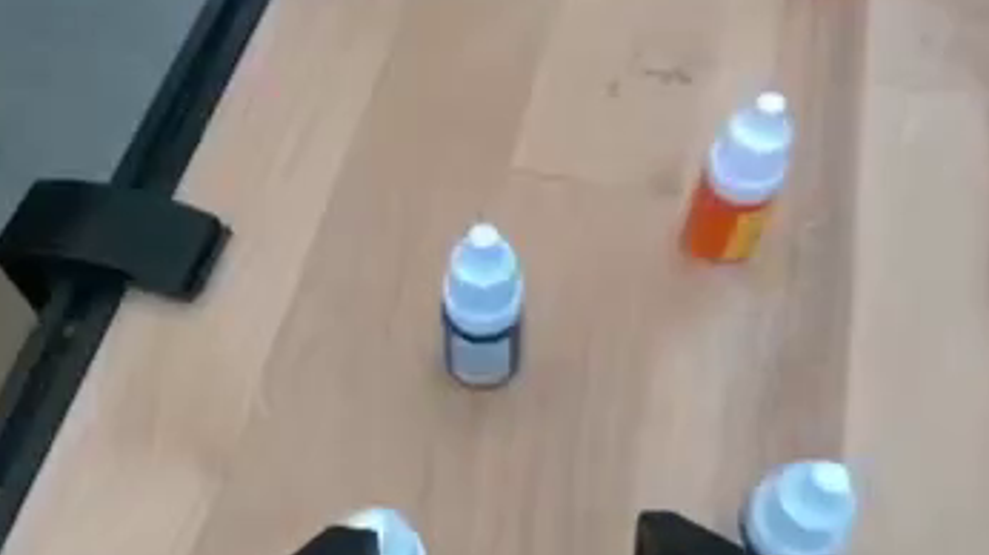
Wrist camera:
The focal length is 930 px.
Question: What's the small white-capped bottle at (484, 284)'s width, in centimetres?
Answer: Roughly 1.7 centimetres

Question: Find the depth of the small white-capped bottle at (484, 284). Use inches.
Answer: Roughly 7.6 inches

